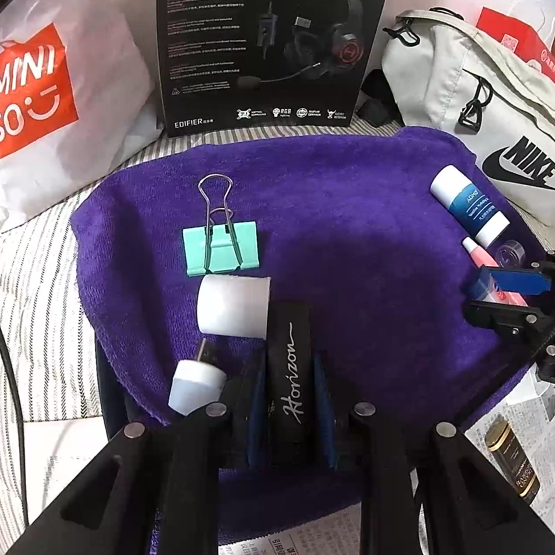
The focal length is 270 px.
Someone faces the lens and wants the tape roll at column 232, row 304. Starting from the pink tube, which way should they reach, their right or left?

right

To drag the tape roll away from the pink tube, should I pull it leftward in the picture?

yes

